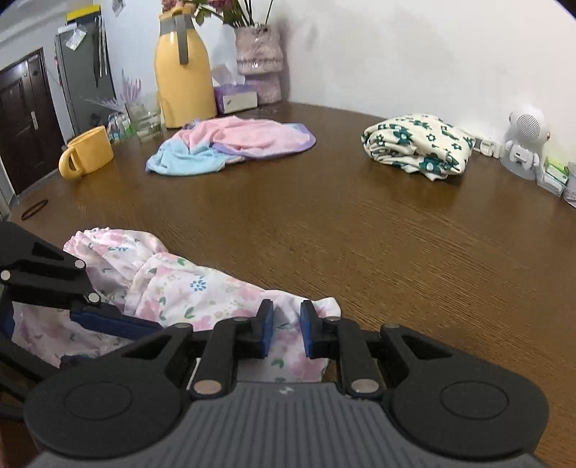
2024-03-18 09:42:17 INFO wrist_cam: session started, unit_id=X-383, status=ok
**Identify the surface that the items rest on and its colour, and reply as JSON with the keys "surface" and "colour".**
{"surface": "table", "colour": "brown"}

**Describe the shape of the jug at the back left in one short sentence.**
It is tall and rounded, wider at the bottom and narrowing toward the top.

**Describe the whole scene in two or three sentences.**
A black gripper reaches over a brown table, with a bunched-up cloth in a pale floral print in front of it. Farther back are a yellow mug, a tall jug, a vase of flowers, a pink and blue cloth, and a white cloth with a dark green pattern. A pale wall and a dark door are visible behind the table.

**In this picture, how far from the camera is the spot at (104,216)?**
The depth is 0.300 m.

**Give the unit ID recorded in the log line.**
X-383

